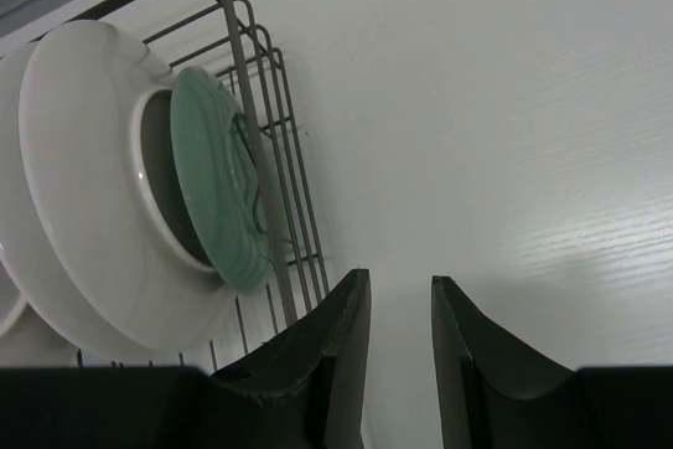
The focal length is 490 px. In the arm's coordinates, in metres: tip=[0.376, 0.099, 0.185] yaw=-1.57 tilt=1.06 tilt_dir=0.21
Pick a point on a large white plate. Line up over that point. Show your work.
Large white plate: pixel (92, 76)
Going straight down, the gripper lands at: (502, 292)
Offset right in the picture ≈ -0.177 m
Offset up in the picture ≈ 0.110 m
Picture right, in the arm's axes = (cos(yaw), sin(yaw)) = (cos(-1.57), sin(-1.57)) = (0.001, -1.000)
Picture up, in the arm's axes = (-sin(yaw), cos(yaw)) = (1.000, 0.001)
Move = offset right × picture right + offset up × picture up = -0.177 × (0.001, -1.000) + 0.110 × (1.000, 0.001) = (0.110, 0.177) m
Target = tip + move = (0.376, 0.099) + (0.110, 0.177) = (0.486, 0.276) m
Distance to move = √(0.110² + 0.177²) = 0.208 m
Lined up before the move (within 0.02 m)? 0.208 ≥ 0.02, so no
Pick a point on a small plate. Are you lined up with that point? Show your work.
Small plate: pixel (216, 169)
Going straight down, the gripper lands at: (502, 292)
Offset right in the picture ≈ -0.138 m
Offset up in the picture ≈ 0.069 m
Picture right, in the arm's axes = (cos(yaw), sin(yaw)) = (cos(-1.57), sin(-1.57)) = (0.001, -1.000)
Picture up, in the arm's axes = (-sin(yaw), cos(yaw)) = (1.000, 0.001)
Move = offset right × picture right + offset up × picture up = -0.138 × (0.001, -1.000) + 0.069 × (1.000, 0.001) = (0.069, 0.138) m
Target = tip + move = (0.376, 0.099) + (0.069, 0.138) = (0.445, 0.237) m
Distance to move = √(0.069² + 0.138²) = 0.154 m
Lined up (within 0.02 m)? 0.154 ≥ 0.02, so no
